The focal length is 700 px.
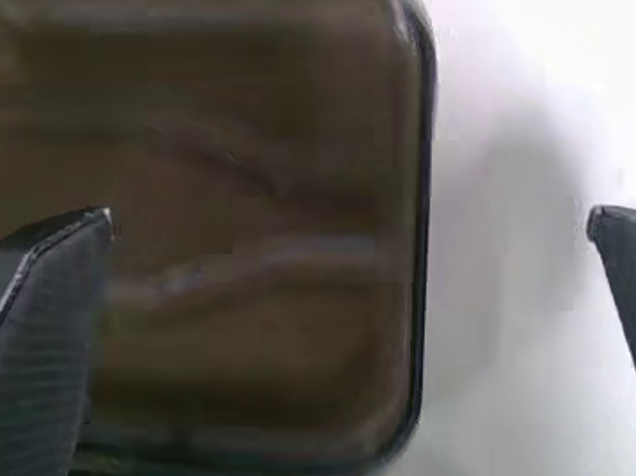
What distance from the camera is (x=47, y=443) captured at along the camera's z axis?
0.240 ft

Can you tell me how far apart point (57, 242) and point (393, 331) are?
0.195 ft

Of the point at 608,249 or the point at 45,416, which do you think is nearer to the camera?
the point at 45,416

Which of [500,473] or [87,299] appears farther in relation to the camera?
[500,473]

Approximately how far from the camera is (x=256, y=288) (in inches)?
4.42

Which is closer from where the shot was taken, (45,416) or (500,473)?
(45,416)

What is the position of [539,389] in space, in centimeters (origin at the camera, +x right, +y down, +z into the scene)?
(3.6, 2.5, 12.2)

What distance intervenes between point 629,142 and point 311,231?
0.185 ft

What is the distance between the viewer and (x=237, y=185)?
0.368 feet

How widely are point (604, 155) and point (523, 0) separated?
0.030 meters

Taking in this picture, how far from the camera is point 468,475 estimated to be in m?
0.124

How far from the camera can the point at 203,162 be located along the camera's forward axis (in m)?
0.112

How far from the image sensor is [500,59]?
12.0 centimetres

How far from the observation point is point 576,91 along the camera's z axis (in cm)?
12.1

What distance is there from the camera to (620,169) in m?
0.122

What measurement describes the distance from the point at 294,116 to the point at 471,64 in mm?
32

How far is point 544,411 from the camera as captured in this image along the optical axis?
12.3cm

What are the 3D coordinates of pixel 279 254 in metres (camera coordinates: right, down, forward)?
(-0.006, 0.002, 0.113)

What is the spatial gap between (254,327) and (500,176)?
0.048 metres

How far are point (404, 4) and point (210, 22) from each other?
33 mm

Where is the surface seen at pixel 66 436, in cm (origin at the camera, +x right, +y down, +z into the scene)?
(-2.8, 2.2, 7.9)
